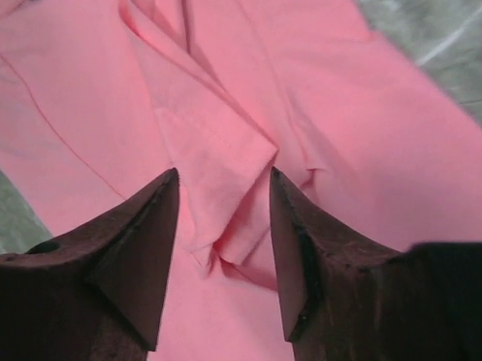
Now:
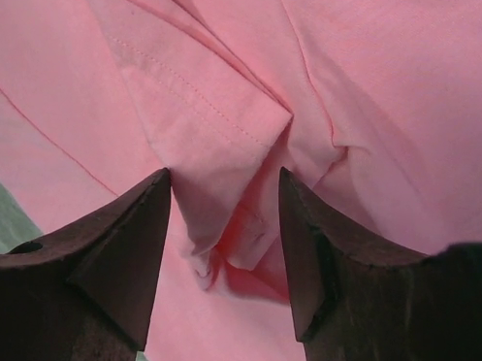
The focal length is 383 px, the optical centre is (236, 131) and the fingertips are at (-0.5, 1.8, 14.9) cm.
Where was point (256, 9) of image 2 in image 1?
[258, 77]
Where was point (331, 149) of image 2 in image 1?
[303, 172]
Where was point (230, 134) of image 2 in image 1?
[233, 159]
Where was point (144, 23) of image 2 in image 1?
[180, 79]
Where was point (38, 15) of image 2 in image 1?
[89, 64]
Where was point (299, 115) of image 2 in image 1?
[282, 149]
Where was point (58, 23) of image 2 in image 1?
[106, 71]
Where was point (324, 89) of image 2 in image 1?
[301, 132]
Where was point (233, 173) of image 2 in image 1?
[233, 188]
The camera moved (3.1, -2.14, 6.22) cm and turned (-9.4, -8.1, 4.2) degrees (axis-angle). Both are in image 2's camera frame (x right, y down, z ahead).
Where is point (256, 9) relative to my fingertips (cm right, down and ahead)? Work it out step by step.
Match in image 1: (258, 77)
Lens distortion: small
Corrected for the turn = (258, 77) rotated by (9.4, 8.1, -4.2) degrees = (308, 5)
Disparity in x = 308 − 256 = 52 px
Pixels from centre = 308 − 236 = 72 px
Depth = (focal length × move right − pixels from centre × move ahead) / disparity = (383 × 3.1 − 72 × 6.22) / 52 = (1187.3 − 447.84) / 52 = 739.46 / 52 = 14.2 cm
Right of the camera = (x − centre x) × depth / focal length = (256 − 236) × 14.2 / 383 = 0.7 cm
Down from the camera = (y − centre y) × depth / focal length = (9 − 131) × 14.2 / 383 = -4.5 cm
From the fingertips = (right, down, depth) − fingertips = (0.7, -4.5, 14.2) − (-0.5, 1.8, 14.9) = (1.2, -6.3, -0.7) cm
Is that point where the fingertips would close? no
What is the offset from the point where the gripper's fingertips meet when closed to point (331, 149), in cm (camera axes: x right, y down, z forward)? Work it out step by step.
Match in image 1: (303, 172)
Lens distortion: small
Corrected for the turn = (303, 172) rotated by (9.4, 8.1, -4.2) degrees = (361, 102)
Disparity in y = 102 − 149 = -47 px
Pixels from centre = 102 − 131 = -29 px
Depth = (focal length × move down − pixels from centre × move ahead) / disparity = (383 × (-2.14) − (-29) × 6.22) / (-47) = (-819.62 − (-180.38)) / (-47) = -639.24 / (-47) = 13.6 cm
Right of the camera = (x − centre x) × depth / focal length = (331 − 236) × 13.6 / 383 = 3.4 cm
Down from the camera = (y − centre y) × depth / focal length = (149 − 131) × 13.6 / 383 = 0.6 cm
From the fingertips = (right, down, depth) − fingertips = (3.4, 0.6, 13.6) − (-0.5, 1.8, 14.9) = (3.9, -1.2, -1.3) cm
Is that point where the fingertips would close? maybe
